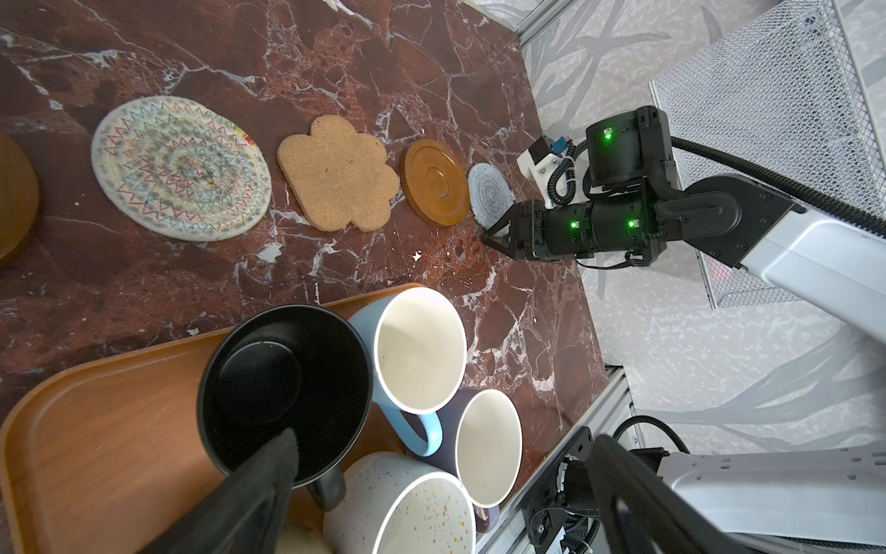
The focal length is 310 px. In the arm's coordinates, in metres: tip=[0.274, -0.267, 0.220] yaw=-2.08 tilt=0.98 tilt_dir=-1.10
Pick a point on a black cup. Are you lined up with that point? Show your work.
Black cup: pixel (287, 374)
Going straight down, the gripper lands at: (271, 410)
Offset right in the picture ≈ 0.008 m
Offset up in the picture ≈ 0.024 m
Picture right, in the arm's axes = (cos(yaw), sin(yaw)) = (cos(-2.08), sin(-2.08)) = (-0.487, -0.873)
Picture up, in the arm's axes = (-sin(yaw), cos(yaw)) = (0.873, -0.487)
Move = offset right * picture right + offset up * picture up = 0.008 * (-0.487, -0.873) + 0.024 * (0.873, -0.487) = (0.017, -0.019) m
Target = tip + move = (0.274, -0.267) + (0.017, -0.019) = (0.291, -0.286) m
Length of the move = sqrt(0.017^2 + (-0.019)^2) = 0.025 m
Lined up (within 0.02 m)? 0.025 >= 0.02, so no
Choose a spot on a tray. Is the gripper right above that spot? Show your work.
Tray: pixel (106, 466)
Going straight down, the gripper lands at: (271, 410)
Offset right in the picture ≈ -0.084 m
Offset up in the picture ≈ -0.026 m
Picture right, in the arm's axes = (cos(yaw), sin(yaw)) = (cos(-2.08), sin(-2.08)) = (-0.487, -0.873)
Picture up, in the arm's axes = (-sin(yaw), cos(yaw)) = (0.873, -0.487)
Move = offset right * picture right + offset up * picture up = -0.084 * (-0.487, -0.873) + (-0.026) * (0.873, -0.487) = (0.018, 0.086) m
Target = tip + move = (0.274, -0.267) + (0.018, 0.086) = (0.292, -0.181) m
Length of the move = sqrt(0.018^2 + 0.086^2) = 0.088 m
Lined up (within 0.02 m)? 0.088 >= 0.02, so no
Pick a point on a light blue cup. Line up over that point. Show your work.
Light blue cup: pixel (410, 328)
Going straight down, the gripper lands at: (271, 410)
Offset right in the picture ≈ 0.090 m
Offset up in the picture ≈ 0.060 m
Picture right, in the arm's axes = (cos(yaw), sin(yaw)) = (cos(-2.08), sin(-2.08)) = (-0.487, -0.873)
Picture up, in the arm's axes = (-sin(yaw), cos(yaw)) = (0.873, -0.487)
Move = offset right * picture right + offset up * picture up = 0.090 * (-0.487, -0.873) + 0.060 * (0.873, -0.487) = (0.009, -0.108) m
Target = tip + move = (0.274, -0.267) + (0.009, -0.108) = (0.283, -0.375) m
Length of the move = sqrt(0.009^2 + (-0.108)^2) = 0.108 m
Lined up to begin with (within 0.02 m)? 0.108 >= 0.02, so no
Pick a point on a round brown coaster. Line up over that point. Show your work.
Round brown coaster: pixel (435, 181)
Going straight down, the gripper lands at: (271, 410)
Offset right in the picture ≈ 0.157 m
Offset up in the picture ≈ 0.249 m
Picture right, in the arm's axes = (cos(yaw), sin(yaw)) = (cos(-2.08), sin(-2.08)) = (-0.487, -0.873)
Picture up, in the arm's axes = (-sin(yaw), cos(yaw)) = (0.873, -0.487)
Move = offset right * picture right + offset up * picture up = 0.157 * (-0.487, -0.873) + 0.249 * (0.873, -0.487) = (0.141, -0.258) m
Target = tip + move = (0.274, -0.267) + (0.141, -0.258) = (0.415, -0.525) m
Length of the move = sqrt(0.141^2 + (-0.258)^2) = 0.294 m
Lined up to begin with (within 0.02 m)? 0.294 >= 0.02, so no
